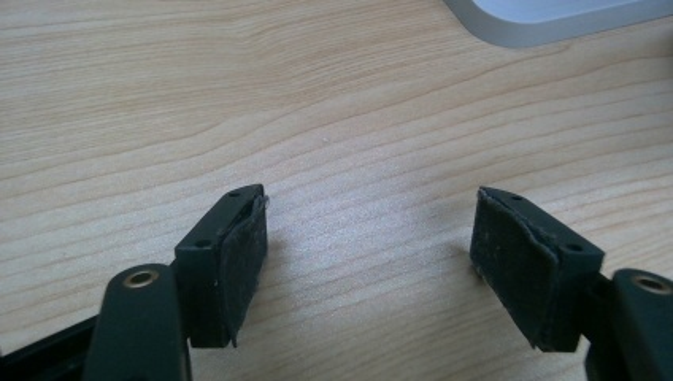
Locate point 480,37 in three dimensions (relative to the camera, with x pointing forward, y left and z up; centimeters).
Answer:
(15.7, -6.6, 7.1)

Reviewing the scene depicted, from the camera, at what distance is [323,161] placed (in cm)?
12.4

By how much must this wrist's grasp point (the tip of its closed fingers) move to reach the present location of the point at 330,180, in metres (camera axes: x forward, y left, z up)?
(0.007, 0.012, 0.011)

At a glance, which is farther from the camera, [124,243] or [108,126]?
[108,126]

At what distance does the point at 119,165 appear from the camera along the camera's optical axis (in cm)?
12.3

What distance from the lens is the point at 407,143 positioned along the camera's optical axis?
0.421 feet

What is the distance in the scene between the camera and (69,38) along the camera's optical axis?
6.19 inches

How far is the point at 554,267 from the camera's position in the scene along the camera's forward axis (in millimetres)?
65

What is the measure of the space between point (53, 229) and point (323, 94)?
105 millimetres

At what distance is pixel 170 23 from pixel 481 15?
14.4 cm

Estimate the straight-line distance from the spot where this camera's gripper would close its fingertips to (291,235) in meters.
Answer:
0.025

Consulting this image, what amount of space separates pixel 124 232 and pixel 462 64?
14.7 cm

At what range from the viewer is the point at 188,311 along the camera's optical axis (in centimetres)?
6.7

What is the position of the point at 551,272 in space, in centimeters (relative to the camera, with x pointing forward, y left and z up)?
(6.5, -4.1, -1.5)

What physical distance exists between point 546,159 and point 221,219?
4.52 inches

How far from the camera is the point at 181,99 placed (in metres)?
0.139

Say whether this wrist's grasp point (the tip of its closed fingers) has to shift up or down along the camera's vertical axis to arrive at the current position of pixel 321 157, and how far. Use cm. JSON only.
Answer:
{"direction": "up", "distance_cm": 1.9}

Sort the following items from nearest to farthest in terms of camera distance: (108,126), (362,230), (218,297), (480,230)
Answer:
(218,297), (480,230), (362,230), (108,126)

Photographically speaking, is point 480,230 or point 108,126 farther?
point 108,126

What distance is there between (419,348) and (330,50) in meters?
0.124

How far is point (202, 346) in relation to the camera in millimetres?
68

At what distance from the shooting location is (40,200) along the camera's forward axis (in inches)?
4.58

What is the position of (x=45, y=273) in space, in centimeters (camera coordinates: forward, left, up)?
(10.4, 8.9, -2.5)

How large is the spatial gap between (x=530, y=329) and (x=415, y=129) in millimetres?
81

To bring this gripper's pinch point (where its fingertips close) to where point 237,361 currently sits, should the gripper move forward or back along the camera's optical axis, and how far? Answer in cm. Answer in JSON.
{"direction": "back", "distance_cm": 2.1}

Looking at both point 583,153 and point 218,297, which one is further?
point 583,153

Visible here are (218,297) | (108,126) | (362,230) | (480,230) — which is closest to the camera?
(218,297)
